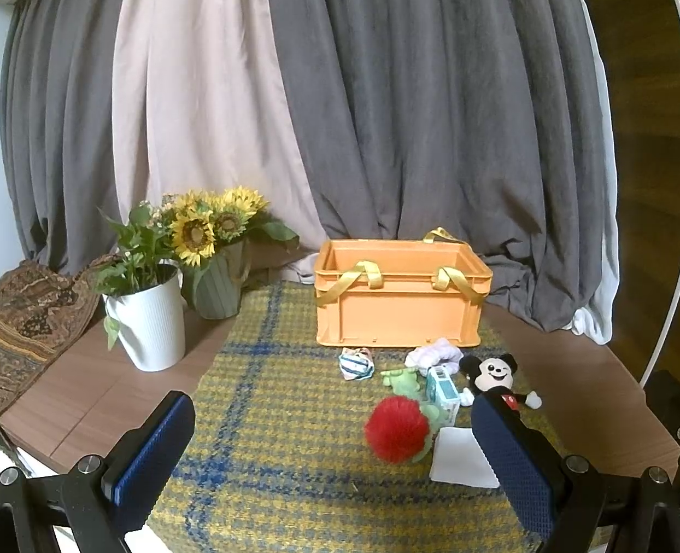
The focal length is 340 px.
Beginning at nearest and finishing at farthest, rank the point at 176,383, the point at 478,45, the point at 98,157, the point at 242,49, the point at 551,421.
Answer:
1. the point at 551,421
2. the point at 176,383
3. the point at 478,45
4. the point at 242,49
5. the point at 98,157

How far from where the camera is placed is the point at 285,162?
0.759 metres

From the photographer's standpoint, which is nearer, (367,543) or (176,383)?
(367,543)

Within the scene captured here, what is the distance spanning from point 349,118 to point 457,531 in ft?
2.301

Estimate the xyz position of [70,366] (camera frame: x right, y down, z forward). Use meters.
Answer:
(-0.545, 0.173, 0.502)

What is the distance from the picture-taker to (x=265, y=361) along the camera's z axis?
1.755ft

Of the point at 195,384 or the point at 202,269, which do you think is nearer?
the point at 195,384

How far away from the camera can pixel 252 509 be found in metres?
0.280

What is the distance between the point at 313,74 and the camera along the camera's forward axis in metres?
0.613

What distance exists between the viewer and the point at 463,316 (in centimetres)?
54.9

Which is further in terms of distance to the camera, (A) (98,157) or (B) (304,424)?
(A) (98,157)

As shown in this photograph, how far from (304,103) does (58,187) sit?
0.787 metres

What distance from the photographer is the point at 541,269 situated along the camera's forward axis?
64.1cm

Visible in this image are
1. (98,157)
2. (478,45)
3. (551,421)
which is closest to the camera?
(551,421)

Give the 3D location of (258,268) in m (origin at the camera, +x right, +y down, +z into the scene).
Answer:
(-0.213, -0.022, 0.861)

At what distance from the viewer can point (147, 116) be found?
66.4 cm

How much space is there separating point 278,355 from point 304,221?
0.369 m

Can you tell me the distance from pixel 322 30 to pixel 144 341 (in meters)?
0.673

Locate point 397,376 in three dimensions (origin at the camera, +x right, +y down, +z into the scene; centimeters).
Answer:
(8.1, 13.8, 45.2)

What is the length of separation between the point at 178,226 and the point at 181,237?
0.020 m

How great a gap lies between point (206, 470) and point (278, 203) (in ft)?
1.942

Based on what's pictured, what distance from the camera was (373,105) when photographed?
0.625 m

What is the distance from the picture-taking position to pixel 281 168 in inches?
29.51
